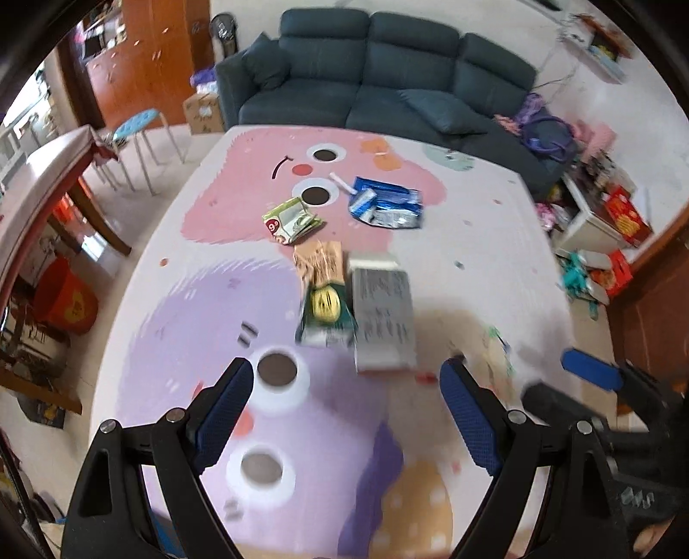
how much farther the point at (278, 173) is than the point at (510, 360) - 0.12 m
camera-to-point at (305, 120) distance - 1.12 m
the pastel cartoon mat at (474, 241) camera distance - 0.35 m
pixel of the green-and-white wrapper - (291, 222)
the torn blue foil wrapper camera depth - 0.34 m
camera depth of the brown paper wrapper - 0.27 m
